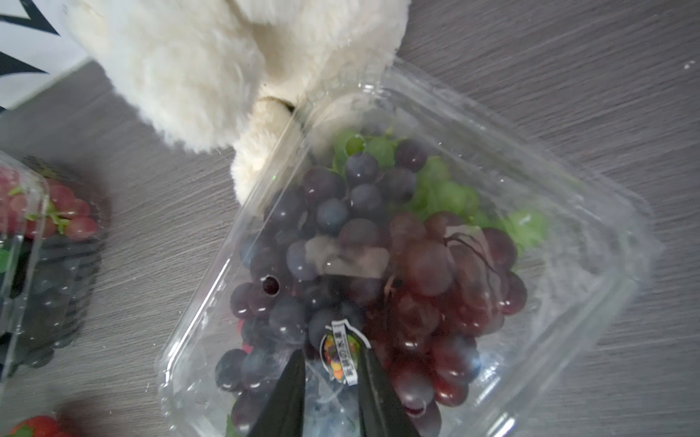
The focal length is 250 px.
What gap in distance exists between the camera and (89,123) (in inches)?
9.89

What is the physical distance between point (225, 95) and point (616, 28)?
0.217 metres

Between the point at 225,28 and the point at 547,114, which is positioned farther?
the point at 547,114

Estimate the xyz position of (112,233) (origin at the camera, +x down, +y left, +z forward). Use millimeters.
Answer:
(12, 223, 243)

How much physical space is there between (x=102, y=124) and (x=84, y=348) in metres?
0.218

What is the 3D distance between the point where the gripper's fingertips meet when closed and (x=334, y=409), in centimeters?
2.2

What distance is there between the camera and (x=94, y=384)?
9.95 inches

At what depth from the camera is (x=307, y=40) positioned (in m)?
0.112

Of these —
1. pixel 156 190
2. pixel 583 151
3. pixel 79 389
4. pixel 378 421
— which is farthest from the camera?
pixel 79 389

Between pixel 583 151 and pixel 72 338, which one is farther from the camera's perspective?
pixel 72 338

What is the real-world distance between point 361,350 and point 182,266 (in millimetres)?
198

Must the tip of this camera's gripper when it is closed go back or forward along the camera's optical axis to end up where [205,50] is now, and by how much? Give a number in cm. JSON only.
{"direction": "back", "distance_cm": 1.7}

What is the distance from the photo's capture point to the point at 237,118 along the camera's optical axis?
91mm

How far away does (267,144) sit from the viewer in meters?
0.143

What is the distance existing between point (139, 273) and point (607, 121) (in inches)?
14.72

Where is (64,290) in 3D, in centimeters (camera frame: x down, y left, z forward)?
(5.9, 24.5, 22.0)

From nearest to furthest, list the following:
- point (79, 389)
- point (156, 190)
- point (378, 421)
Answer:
point (378, 421) < point (156, 190) < point (79, 389)

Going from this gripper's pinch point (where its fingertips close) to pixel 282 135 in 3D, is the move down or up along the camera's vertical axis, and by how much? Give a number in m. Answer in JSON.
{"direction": "up", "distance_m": 0.098}

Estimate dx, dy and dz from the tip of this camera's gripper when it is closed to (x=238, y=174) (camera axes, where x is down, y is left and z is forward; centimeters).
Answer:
(-7.7, 6.2, 5.6)

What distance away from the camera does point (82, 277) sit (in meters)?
0.231

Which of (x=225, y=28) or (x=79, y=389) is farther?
(x=79, y=389)

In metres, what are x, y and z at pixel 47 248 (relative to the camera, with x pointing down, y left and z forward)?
(0.022, 0.243, 0.204)

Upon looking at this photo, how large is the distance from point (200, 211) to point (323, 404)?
18.1 cm

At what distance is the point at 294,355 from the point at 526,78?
0.196m

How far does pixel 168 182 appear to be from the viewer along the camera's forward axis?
0.739ft

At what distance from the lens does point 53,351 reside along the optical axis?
239mm

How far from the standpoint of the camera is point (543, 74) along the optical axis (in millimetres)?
150
